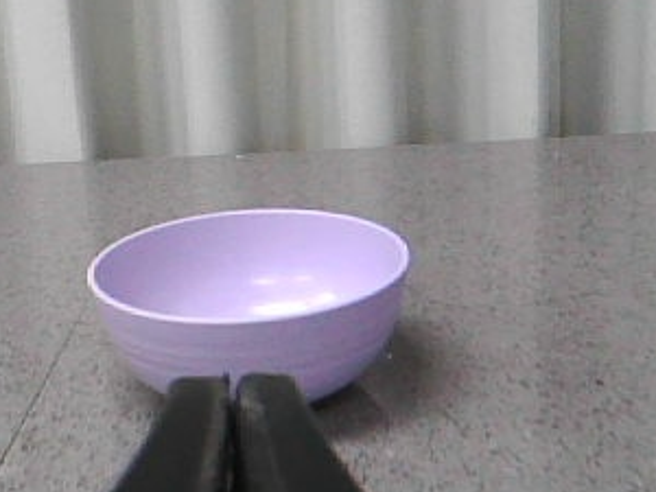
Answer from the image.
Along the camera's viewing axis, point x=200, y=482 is 9.2 centimeters out.
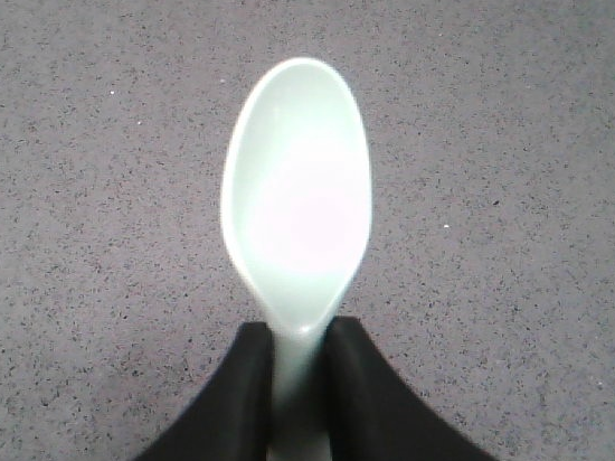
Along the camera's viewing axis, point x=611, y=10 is 61.2 centimeters out.
